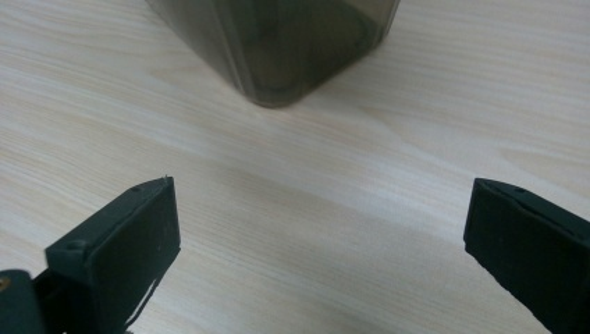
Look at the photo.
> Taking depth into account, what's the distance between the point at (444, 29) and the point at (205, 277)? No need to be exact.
24 centimetres
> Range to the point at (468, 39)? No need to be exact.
22 centimetres
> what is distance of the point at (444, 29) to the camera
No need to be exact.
23 centimetres
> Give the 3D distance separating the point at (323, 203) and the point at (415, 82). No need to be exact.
11 centimetres
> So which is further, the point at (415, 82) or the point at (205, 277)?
the point at (415, 82)
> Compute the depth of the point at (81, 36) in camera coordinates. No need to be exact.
25 centimetres
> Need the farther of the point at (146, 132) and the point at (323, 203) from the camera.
the point at (146, 132)
